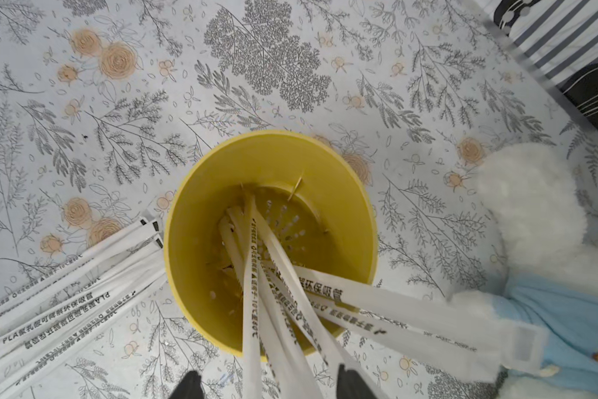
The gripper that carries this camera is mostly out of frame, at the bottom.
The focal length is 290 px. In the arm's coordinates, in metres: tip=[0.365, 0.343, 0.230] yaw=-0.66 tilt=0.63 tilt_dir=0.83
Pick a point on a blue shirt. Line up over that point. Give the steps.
Blue shirt: at (576, 326)
Where the gripper would land: (265, 344)
Error right in the image ≈ 0.260 m
Error up in the image ≈ -0.004 m
Image right, in the arm's axes = (cos(yaw), sin(yaw)) = (cos(-0.66), sin(-0.66)) = (0.790, -0.613)
Image up, in the arm's axes = (-sin(yaw), cos(yaw)) = (0.613, 0.790)
Move = error right × image right + error up × image up = 0.260 × (0.790, -0.613) + (-0.004) × (0.613, 0.790) = (0.203, -0.163) m
Goal = tip + move = (0.365, 0.343) + (0.203, -0.163) = (0.568, 0.180) m
Distance to move = √(0.203² + (-0.163)²) = 0.260 m
Lined up before moving (within 0.02 m)? 0.260 ≥ 0.02, so no
